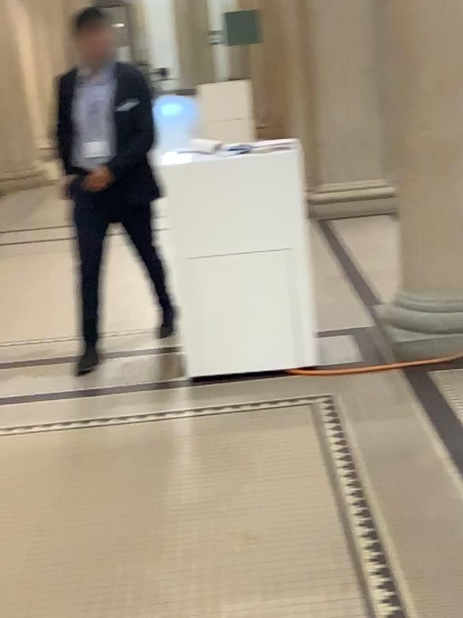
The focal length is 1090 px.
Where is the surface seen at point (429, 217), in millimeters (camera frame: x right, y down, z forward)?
(882, -407, 4854)

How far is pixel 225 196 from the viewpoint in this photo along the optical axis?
473cm

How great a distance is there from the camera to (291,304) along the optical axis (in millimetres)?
4862

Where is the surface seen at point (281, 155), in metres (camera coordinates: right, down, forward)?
(0.22, -0.66, 4.73)

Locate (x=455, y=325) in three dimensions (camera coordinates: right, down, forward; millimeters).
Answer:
(1022, 72, 4961)

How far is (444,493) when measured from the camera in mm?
3475

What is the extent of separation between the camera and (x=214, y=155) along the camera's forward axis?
4.73 m

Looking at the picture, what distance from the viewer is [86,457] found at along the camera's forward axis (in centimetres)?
411

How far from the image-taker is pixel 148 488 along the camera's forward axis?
3764mm

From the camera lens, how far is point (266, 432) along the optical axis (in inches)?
165

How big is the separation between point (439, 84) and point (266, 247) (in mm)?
1016

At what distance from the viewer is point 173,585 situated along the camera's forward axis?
3054mm

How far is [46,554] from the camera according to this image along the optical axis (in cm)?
332
